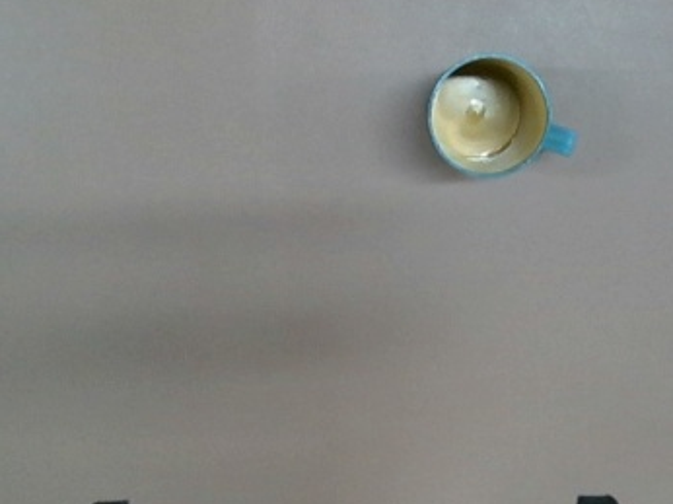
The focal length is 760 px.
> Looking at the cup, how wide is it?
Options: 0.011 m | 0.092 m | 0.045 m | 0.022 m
0.092 m
